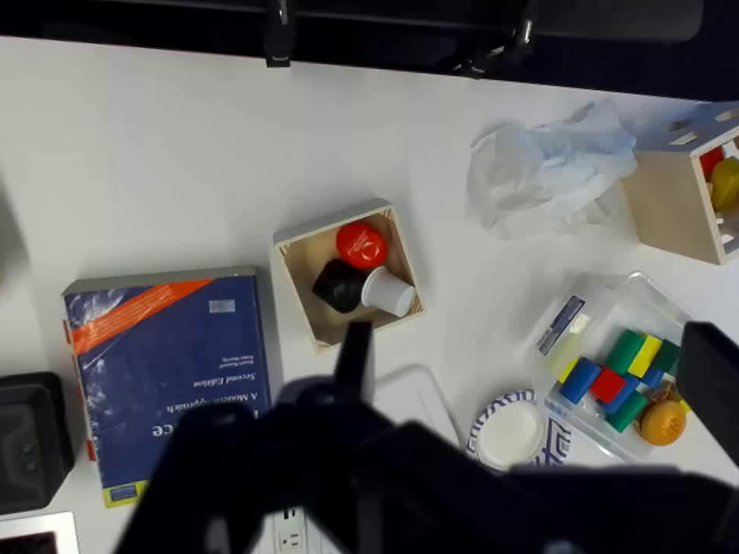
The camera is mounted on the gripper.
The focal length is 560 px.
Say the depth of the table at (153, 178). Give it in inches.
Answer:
approximately 24.2 in
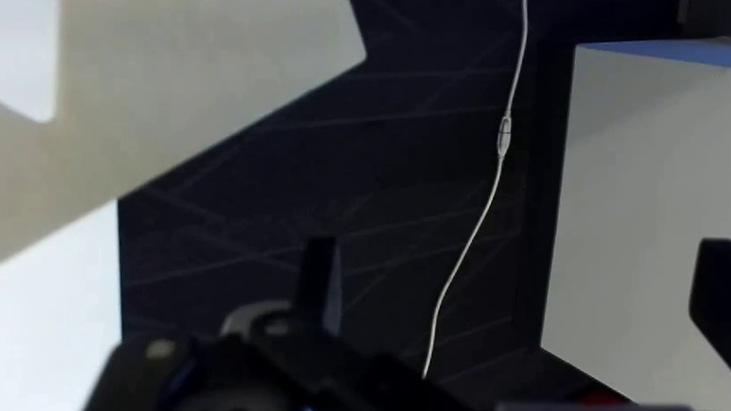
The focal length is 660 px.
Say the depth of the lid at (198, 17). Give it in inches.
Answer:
approximately 4.9 in
